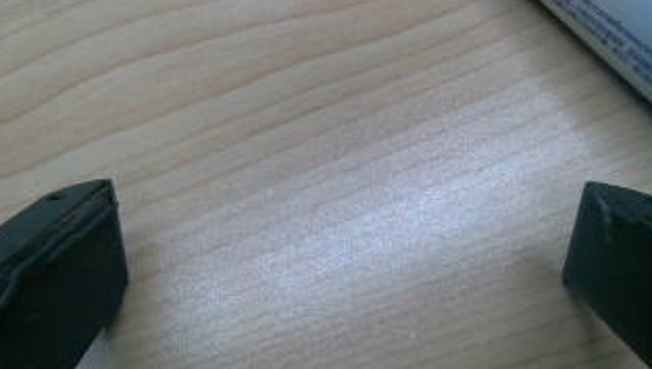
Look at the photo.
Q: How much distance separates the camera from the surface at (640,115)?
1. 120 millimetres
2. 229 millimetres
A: 1
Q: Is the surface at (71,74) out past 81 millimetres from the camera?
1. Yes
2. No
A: 1
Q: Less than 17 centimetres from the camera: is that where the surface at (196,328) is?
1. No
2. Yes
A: 2
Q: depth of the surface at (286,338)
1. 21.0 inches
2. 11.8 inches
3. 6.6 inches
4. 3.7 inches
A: 4
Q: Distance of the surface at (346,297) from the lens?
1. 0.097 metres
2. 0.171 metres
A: 1
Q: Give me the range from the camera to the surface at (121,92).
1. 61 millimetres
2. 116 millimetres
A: 2
